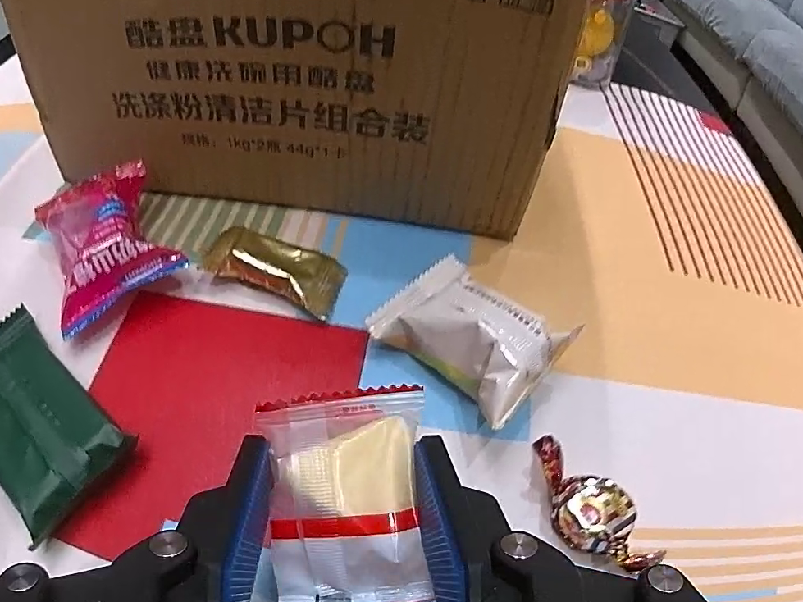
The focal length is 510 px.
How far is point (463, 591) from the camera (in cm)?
7.0
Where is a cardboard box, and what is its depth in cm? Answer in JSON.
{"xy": [355, 34], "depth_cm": 15.3}
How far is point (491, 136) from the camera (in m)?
0.176
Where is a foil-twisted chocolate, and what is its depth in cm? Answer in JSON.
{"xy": [591, 516], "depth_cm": 12.9}
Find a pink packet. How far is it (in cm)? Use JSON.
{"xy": [90, 220], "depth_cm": 18.4}
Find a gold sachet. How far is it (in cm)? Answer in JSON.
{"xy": [309, 279], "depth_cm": 19.2}
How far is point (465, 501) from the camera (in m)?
0.092
